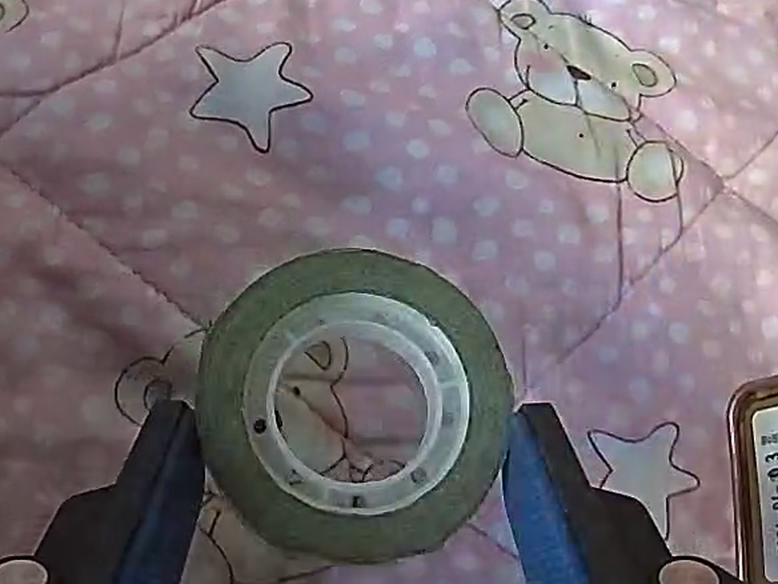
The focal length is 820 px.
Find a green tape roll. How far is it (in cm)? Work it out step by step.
Position in the image: (273, 332)
Edge pixels: (322, 556), (381, 253)
Apparent size = √((381 − 322)² + (556 − 253)²) = 309 px
Real size ≈ 4.8 cm
Distance = focal length × real size / apparent size = 820 × 4.8 / 309 = 12.7 cm
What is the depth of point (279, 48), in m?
0.200
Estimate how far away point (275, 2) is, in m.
0.206
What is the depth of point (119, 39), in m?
0.194
